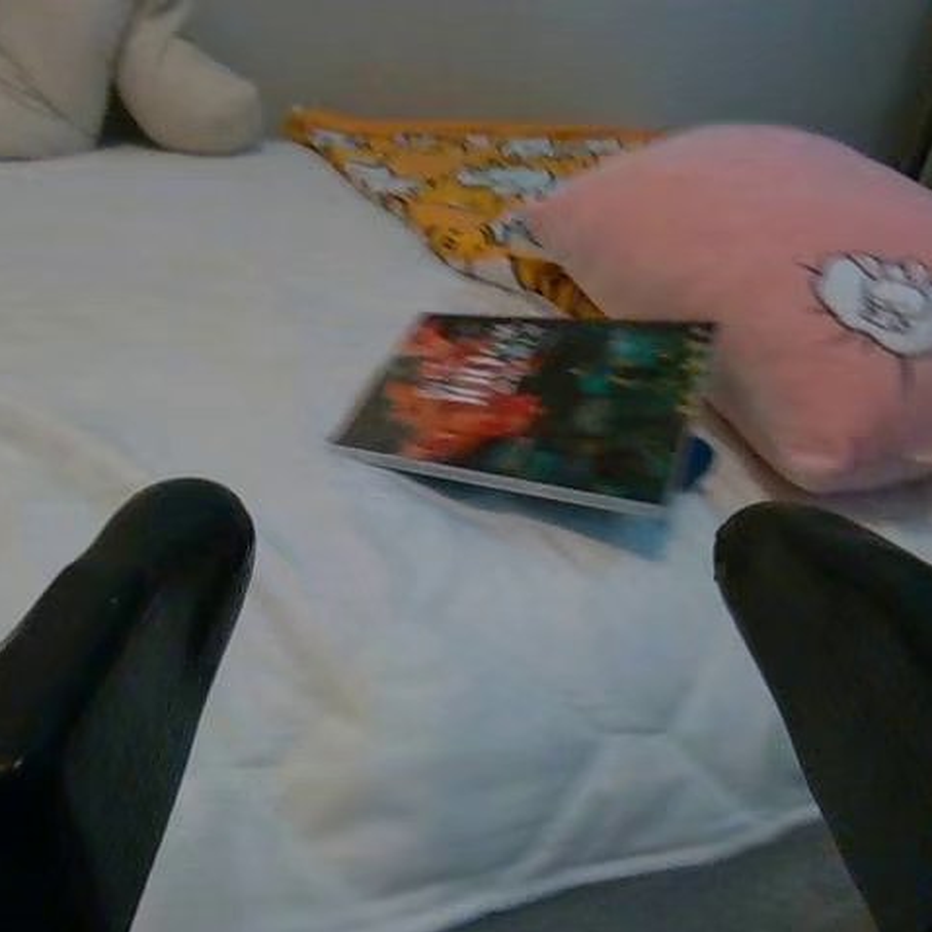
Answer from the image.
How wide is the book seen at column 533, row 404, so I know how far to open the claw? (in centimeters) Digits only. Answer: 20.2
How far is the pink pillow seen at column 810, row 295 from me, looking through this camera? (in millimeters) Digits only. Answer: 470
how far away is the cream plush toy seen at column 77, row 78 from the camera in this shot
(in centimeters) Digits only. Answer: 104.2
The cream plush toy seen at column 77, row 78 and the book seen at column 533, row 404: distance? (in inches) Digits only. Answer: 35.9
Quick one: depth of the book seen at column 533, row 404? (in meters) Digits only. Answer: 0.468
